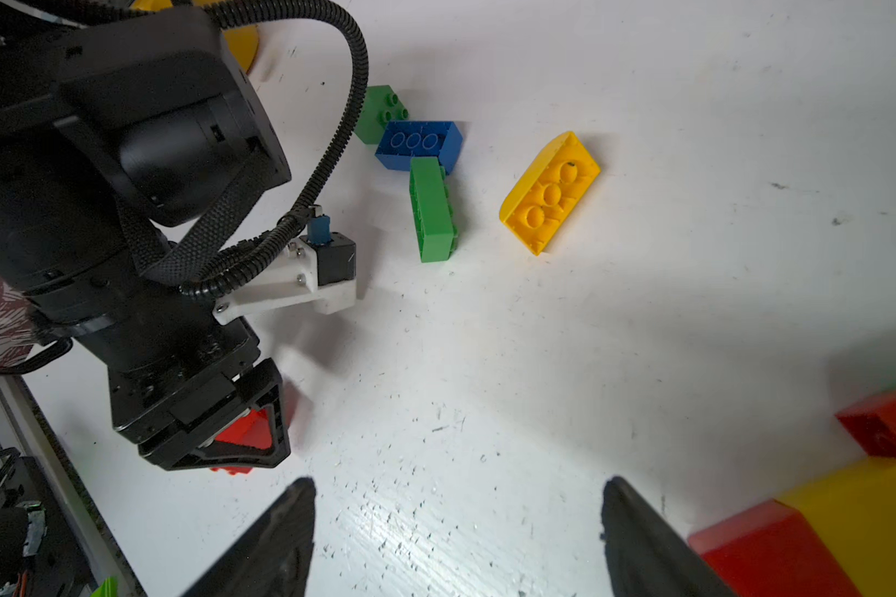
Q1. I need to center on the small green brick at x=382, y=106. Shift left or right?
A1. Left!

Q2. Which ways, and how much each, should the gripper shift so its fingertips land on the blue brick at x=408, y=141, in m? No need to be exact.
A2. That's 0.04m to the left, 0.05m up and 0.24m forward.

Q3. Give the along-axis distance from the fingertip plane to the small green brick at x=382, y=106. (in m) No need to be exact.
A3. About 0.27m.

